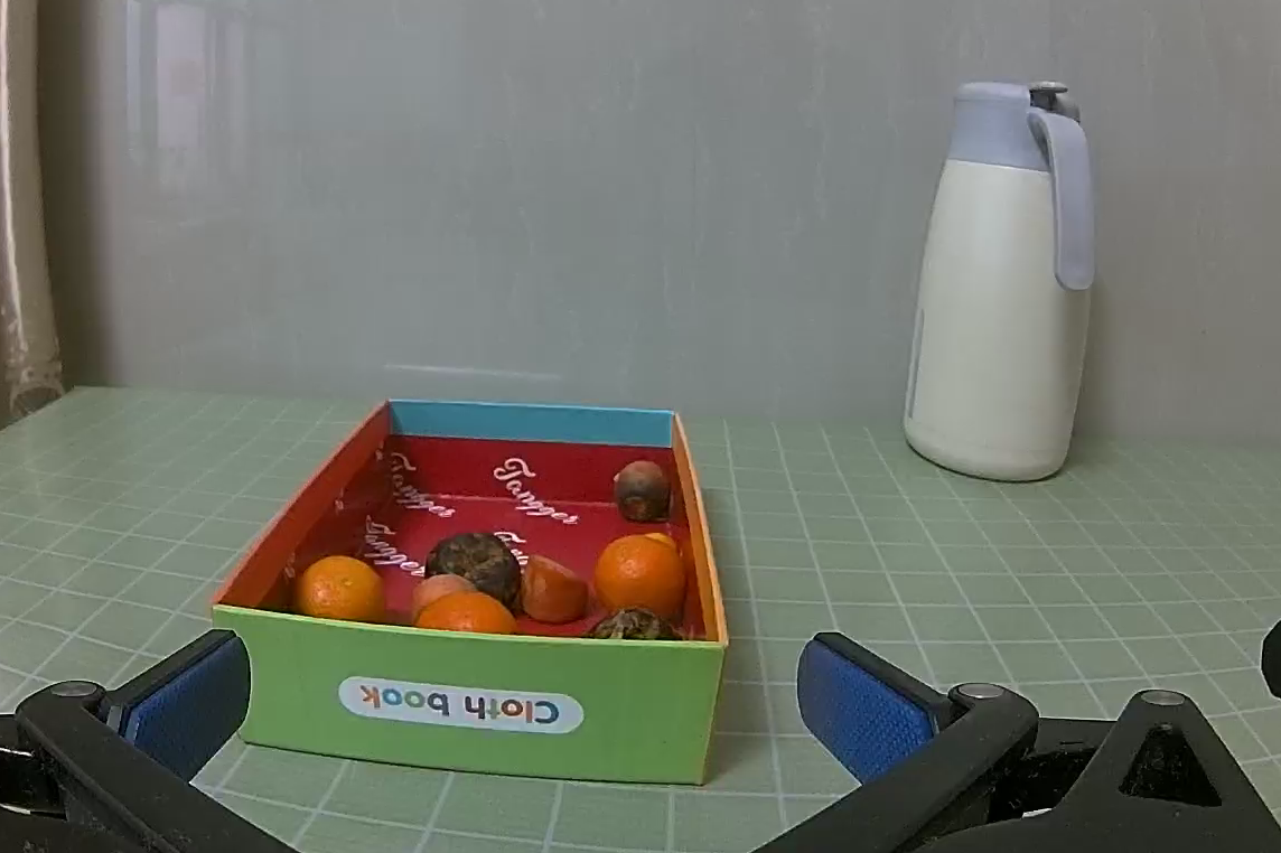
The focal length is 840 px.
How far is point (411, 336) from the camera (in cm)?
70.7
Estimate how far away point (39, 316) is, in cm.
70.9
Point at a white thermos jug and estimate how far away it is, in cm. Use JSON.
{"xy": [1009, 242], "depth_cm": 46.6}
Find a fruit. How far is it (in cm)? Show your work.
Location: (337, 586)
Edges: (296, 583), (383, 591)
Size in pixels = sqrt((383 - 296)**2 + (591 - 583)**2) = 87 px
Actual size ~ 3.6 cm
Depth = focal length * actual size / size in pixels = 840 * 3.6 / 87 = 34.8 cm
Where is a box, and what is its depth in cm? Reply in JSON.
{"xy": [424, 469], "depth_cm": 49.1}
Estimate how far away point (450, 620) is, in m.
0.296
